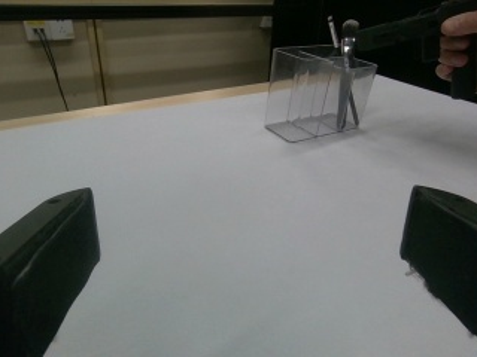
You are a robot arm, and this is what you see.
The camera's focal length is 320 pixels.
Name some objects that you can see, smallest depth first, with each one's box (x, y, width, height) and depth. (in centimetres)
1. clear acrylic organizer: [265, 45, 112, 98], 36.6 cm
2. white power socket: [24, 19, 51, 23], 125.3 cm

